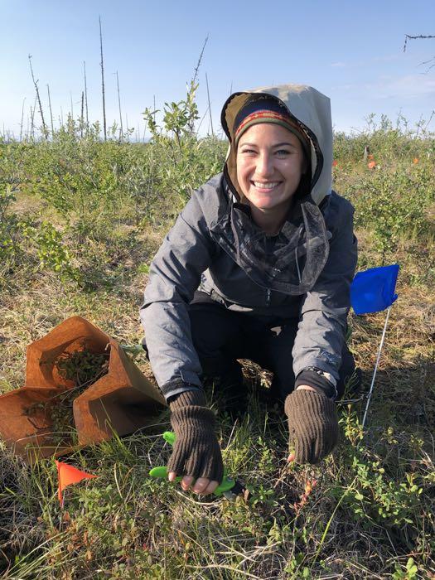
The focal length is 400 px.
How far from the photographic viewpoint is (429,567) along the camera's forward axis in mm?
1312

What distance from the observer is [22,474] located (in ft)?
5.12

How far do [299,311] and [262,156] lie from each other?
76 centimetres

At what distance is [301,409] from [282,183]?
2.75ft

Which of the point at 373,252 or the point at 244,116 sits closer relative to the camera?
the point at 244,116

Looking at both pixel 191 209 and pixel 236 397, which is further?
pixel 236 397

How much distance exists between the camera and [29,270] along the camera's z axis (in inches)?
129

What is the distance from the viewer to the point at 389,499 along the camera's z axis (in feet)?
4.39

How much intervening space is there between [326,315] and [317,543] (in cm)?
81

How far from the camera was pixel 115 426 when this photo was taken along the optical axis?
168cm

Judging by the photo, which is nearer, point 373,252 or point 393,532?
point 393,532

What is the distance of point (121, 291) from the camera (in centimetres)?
295

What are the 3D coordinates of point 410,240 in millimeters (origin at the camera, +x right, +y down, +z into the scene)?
(1802, -460, 3775)

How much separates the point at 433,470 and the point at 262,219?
4.02 ft

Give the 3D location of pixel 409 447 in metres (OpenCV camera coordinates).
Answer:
(0.81, 0.66, 1.69)

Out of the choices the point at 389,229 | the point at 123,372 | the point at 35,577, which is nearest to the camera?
the point at 35,577

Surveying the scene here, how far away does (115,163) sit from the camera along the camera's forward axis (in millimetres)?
5262

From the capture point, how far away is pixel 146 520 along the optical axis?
55.6 inches

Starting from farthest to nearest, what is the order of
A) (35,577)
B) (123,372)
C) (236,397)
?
(236,397)
(123,372)
(35,577)

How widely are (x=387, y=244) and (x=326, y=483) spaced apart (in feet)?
7.56

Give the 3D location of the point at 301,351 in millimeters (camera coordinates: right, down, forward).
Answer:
(330, 244, 1596)

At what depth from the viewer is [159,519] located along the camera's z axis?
4.51ft

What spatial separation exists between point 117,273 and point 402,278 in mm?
2254
